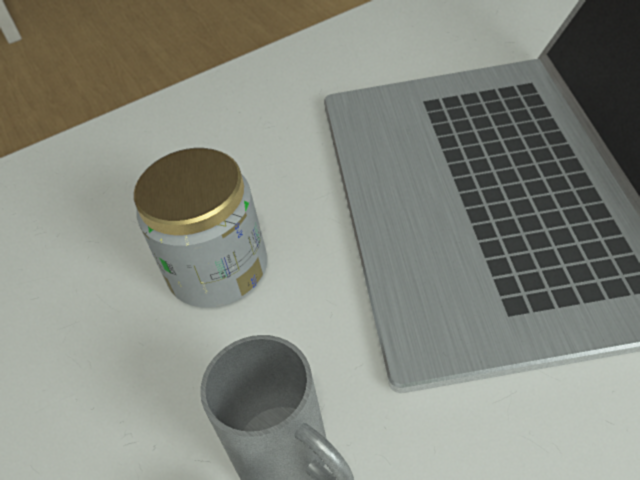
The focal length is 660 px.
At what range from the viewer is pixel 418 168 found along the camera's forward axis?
59.8cm

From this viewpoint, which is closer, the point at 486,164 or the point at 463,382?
the point at 463,382

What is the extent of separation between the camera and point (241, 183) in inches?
18.98

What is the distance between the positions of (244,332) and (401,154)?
22.5cm

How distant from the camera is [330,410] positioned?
18.33 inches

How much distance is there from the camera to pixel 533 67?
677 millimetres

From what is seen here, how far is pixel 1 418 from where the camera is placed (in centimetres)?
48.9

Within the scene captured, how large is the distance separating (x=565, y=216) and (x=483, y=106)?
0.515 feet

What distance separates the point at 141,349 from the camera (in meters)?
0.52

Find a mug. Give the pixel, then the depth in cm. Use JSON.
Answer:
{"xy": [263, 400], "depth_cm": 45.5}

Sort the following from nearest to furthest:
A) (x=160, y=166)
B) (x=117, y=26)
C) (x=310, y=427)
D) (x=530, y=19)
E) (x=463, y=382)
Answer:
1. (x=310, y=427)
2. (x=463, y=382)
3. (x=160, y=166)
4. (x=530, y=19)
5. (x=117, y=26)

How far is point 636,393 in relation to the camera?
1.476 feet

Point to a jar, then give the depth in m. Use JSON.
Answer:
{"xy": [201, 226], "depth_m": 0.464}

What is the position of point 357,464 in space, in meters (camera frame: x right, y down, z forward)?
(0.025, 0.149, 0.438)

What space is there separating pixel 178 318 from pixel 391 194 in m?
0.21

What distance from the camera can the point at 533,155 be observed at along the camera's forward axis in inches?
23.31

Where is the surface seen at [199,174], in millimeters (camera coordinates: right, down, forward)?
(-89, -48, 488)

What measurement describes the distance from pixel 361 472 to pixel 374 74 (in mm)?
439

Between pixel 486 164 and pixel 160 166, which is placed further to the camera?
pixel 486 164
